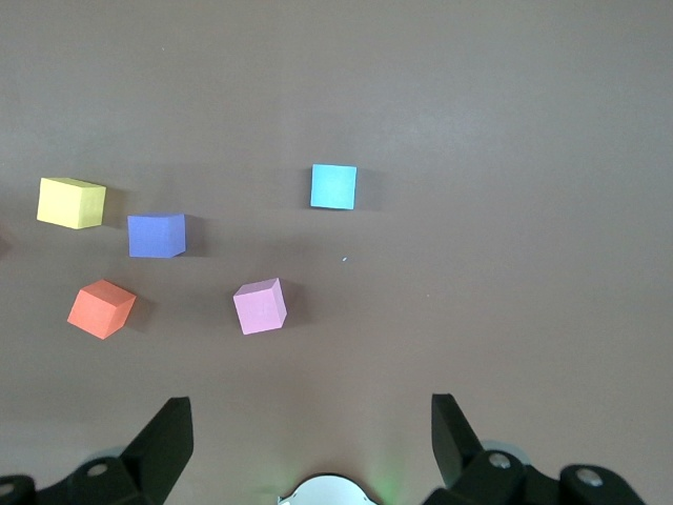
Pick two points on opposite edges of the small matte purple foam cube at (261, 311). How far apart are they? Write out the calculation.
Real size ≈ 7.4 cm
Edge pixels: (255, 283), (266, 330)
Size in pixels = √((266 - 255)² + (330 - 283)²) = 48 px
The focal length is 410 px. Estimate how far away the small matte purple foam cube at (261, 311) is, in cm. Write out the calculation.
Distance from the camera = focal length · real size / size in pixels = 410 · 7.4 / 48 = 63.2 cm
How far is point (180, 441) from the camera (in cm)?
13.8
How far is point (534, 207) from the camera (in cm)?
61.5
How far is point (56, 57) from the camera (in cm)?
60.3
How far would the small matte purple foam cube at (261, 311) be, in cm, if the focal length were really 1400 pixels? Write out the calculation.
Distance from the camera = focal length · real size / size in pixels = 1400 · 7.4 / 48 = 215.8 cm
